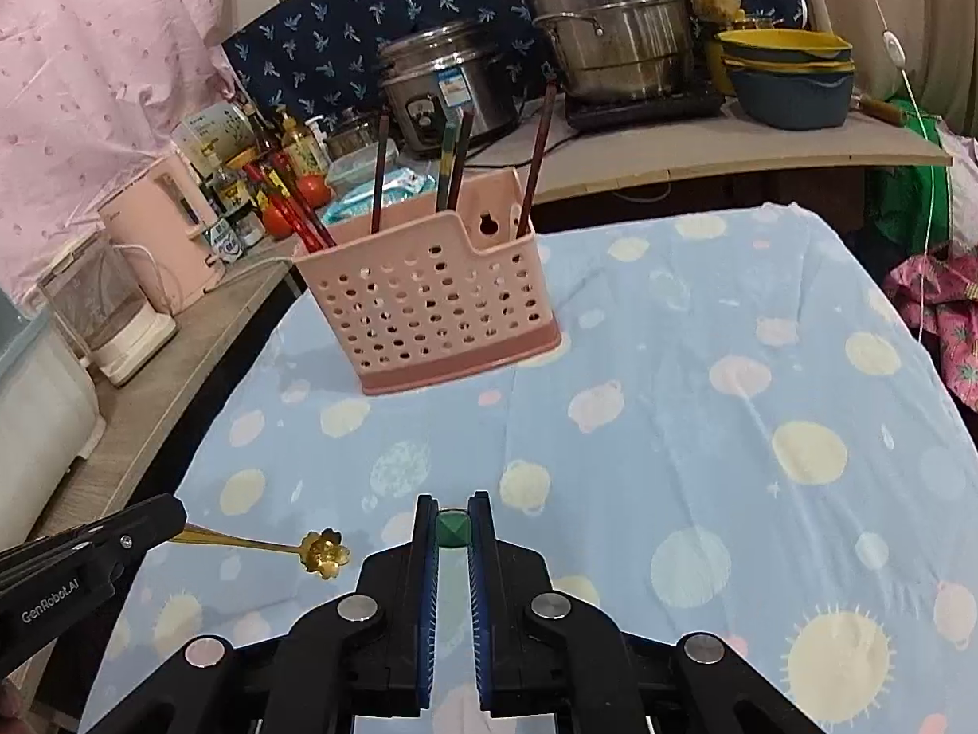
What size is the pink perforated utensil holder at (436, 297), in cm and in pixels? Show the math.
Real size ≈ 17.9 cm
Edges: (327, 320), (537, 253)
Apparent size = √((537 - 327)² + (320 - 253)²) = 220 px
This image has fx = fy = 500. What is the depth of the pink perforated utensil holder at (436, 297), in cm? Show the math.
Distance = focal length × real size / apparent size = 500 × 17.9 / 220 = 40.7 cm
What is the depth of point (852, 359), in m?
0.284
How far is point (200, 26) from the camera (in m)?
0.889
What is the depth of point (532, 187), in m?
0.368
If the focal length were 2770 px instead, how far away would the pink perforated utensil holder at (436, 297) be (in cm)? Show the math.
Distance = focal length × real size / apparent size = 2770 × 17.9 / 220 = 225.4 cm
